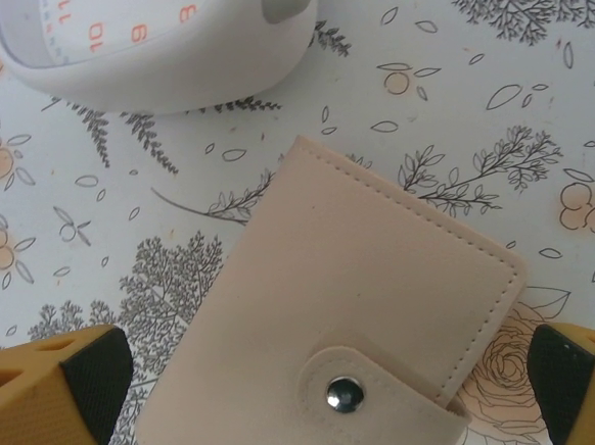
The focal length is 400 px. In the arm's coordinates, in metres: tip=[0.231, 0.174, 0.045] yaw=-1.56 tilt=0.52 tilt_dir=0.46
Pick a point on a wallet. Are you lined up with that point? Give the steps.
Wallet: pixel (355, 304)
Spot straight below the gripper: (344, 326)
Gap right in the picture ≈ 0.003 m
Gap up in the picture ≈ 0.006 m
Picture right, in the arm's axes = (cos(yaw), sin(yaw)) = (cos(-1.56), sin(-1.56)) = (0.011, -1.000)
Picture up, in the arm's axes = (-sin(yaw), cos(yaw)) = (1.000, 0.011)
Move = gap right × picture right + gap up × picture up = 0.003 × (0.011, -1.000) + 0.006 × (1.000, 0.011) = (0.006, -0.003) m
Target = tip + move = (0.231, 0.174) + (0.006, -0.003) = (0.237, 0.171) m
Distance to move = √(0.006² + (-0.003)²) = 0.007 m
Lined up (within 0.02 m)? 0.007 < 0.02, so yes
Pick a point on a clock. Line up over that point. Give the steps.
Clock: pixel (223, 31)
Spot straight below the gripper: (344, 326)
Gap right in the picture ≈ -0.022 m
Gap up in the picture ≈ 0.073 m
Picture right, in the arm's axes = (cos(yaw), sin(yaw)) = (cos(-1.56), sin(-1.56)) = (0.011, -1.000)
Picture up, in the arm's axes = (-sin(yaw), cos(yaw)) = (1.000, 0.011)
Move = gap right × picture right + gap up × picture up = -0.022 × (0.011, -1.000) + 0.073 × (1.000, 0.011) = (0.073, 0.023) m
Target = tip + move = (0.231, 0.174) + (0.073, 0.023) = (0.304, 0.197) m
Distance to move = √(0.073² + 0.023²) = 0.077 m
Already lined up (within 0.02 m)? 0.077 ≥ 0.02, so no
